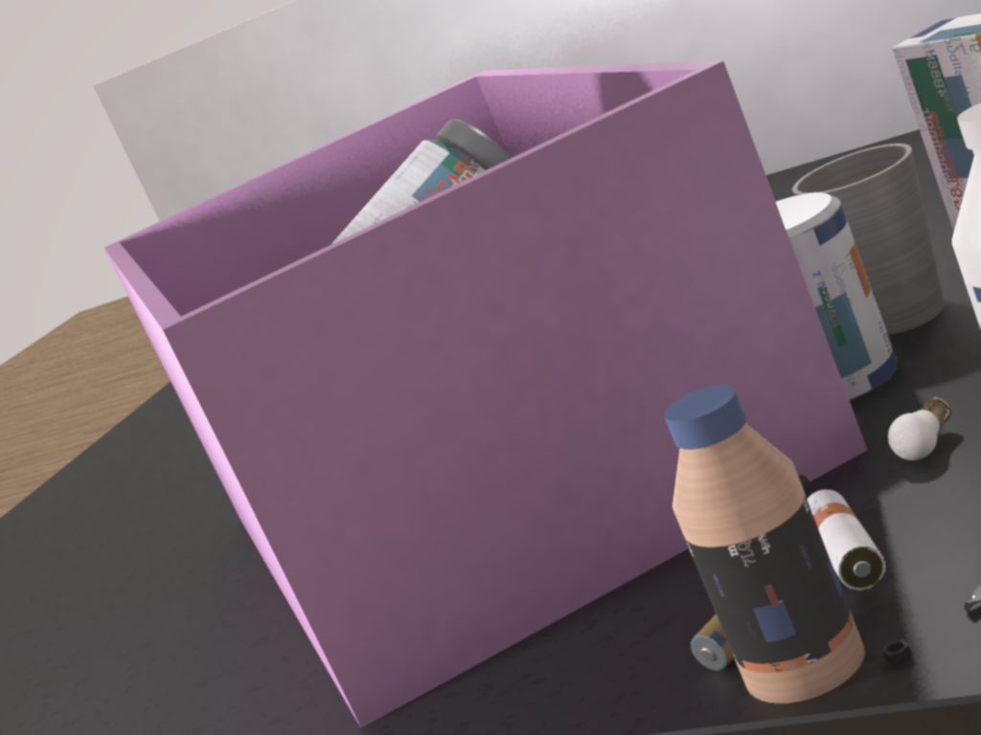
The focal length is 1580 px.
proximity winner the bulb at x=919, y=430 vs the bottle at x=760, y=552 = The bottle
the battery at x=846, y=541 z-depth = 704 millimetres
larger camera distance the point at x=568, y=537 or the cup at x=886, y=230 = The cup at x=886, y=230
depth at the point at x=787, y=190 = 1381 millimetres
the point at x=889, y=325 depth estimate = 968 millimetres
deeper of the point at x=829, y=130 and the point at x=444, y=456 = The point at x=829, y=130
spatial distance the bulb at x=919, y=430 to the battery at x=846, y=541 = 109 millimetres
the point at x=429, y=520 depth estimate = 766 millimetres
